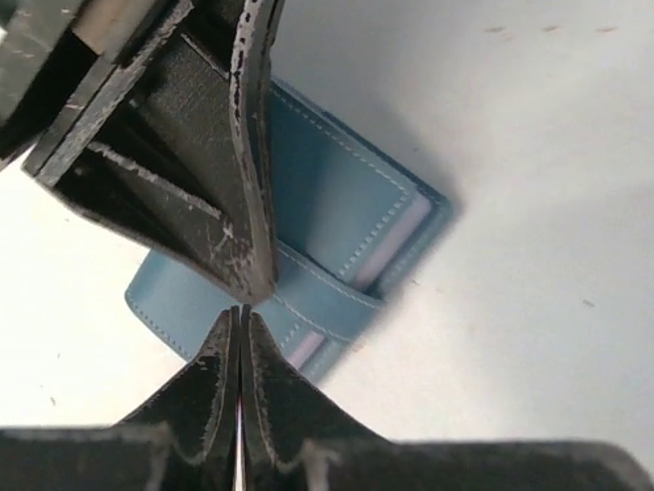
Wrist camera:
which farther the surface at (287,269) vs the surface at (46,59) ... The surface at (287,269).
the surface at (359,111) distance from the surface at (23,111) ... 11 cm.
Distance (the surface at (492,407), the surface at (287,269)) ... 9 cm.
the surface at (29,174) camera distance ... 15 cm.
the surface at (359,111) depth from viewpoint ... 21 cm.
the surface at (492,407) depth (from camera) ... 22 cm.
